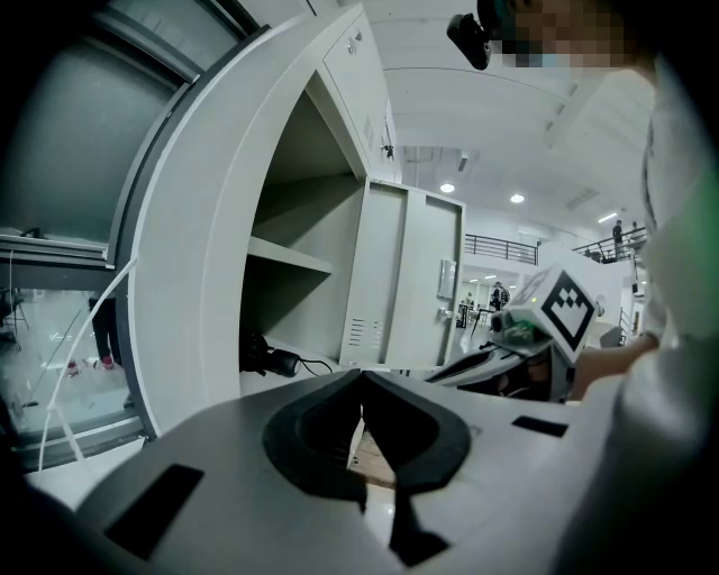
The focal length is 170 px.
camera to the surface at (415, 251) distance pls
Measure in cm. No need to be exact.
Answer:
It's about 36 cm away.
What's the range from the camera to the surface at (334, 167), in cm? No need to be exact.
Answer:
Its depth is about 35 cm.
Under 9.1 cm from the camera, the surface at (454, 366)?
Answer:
no
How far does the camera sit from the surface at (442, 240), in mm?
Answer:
It's about 377 mm away.
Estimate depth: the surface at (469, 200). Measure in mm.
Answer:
Around 4698 mm.
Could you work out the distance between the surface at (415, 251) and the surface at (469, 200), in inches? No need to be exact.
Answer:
244 in
